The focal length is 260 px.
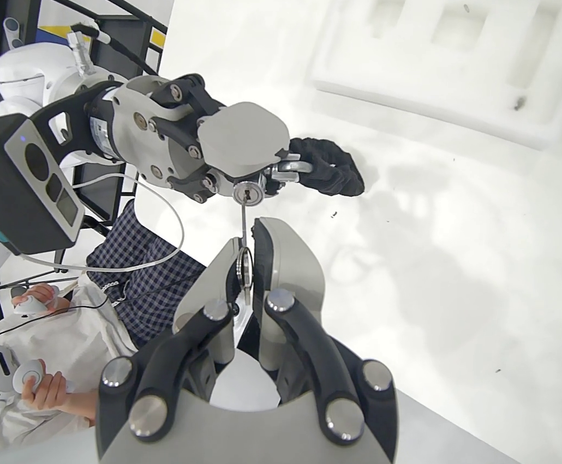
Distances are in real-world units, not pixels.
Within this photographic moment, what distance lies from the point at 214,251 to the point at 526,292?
1.643ft

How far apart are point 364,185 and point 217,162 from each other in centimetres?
31.1

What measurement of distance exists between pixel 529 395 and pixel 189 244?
619 mm

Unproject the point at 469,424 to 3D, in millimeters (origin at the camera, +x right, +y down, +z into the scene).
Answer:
(275, 280, 367)

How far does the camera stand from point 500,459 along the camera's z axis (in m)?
0.859

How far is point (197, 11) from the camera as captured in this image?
494mm

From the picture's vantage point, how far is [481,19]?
0.301m

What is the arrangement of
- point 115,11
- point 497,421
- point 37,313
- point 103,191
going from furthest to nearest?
1. point 115,11
2. point 103,191
3. point 37,313
4. point 497,421

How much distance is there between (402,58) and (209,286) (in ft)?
1.280

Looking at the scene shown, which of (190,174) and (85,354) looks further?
(85,354)

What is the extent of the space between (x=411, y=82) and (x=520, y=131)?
0.137 m

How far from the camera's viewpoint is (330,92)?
0.405 m

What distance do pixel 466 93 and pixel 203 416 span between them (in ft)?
1.345

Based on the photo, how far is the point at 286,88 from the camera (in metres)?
0.439

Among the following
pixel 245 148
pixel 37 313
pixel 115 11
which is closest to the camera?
pixel 245 148

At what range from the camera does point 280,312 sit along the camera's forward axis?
0.277ft

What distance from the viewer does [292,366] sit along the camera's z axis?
7.8cm

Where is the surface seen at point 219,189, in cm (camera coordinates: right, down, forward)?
(-4.5, -3.0, 18.3)

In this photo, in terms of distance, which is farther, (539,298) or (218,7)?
(218,7)

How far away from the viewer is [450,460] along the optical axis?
36.78 inches

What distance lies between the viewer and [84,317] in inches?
27.00

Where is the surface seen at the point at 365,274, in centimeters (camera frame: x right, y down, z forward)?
(13.1, 6.8, 41.7)

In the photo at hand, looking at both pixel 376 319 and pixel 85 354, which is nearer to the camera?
pixel 376 319
